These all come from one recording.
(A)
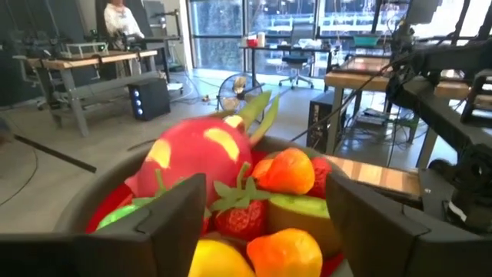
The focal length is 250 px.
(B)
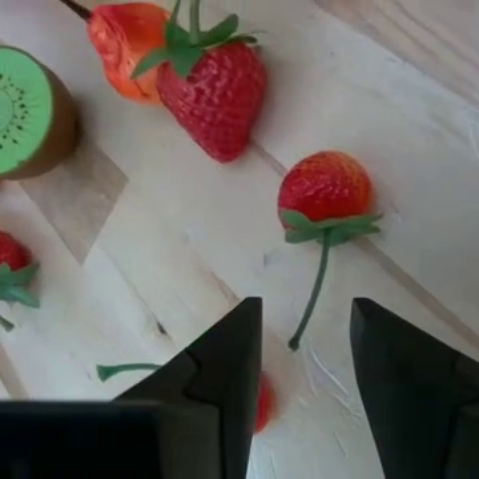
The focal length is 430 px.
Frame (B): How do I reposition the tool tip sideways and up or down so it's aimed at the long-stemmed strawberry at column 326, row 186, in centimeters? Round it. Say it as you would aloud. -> Right: one centimetre, then up: three centimetres
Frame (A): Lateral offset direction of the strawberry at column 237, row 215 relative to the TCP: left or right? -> Left
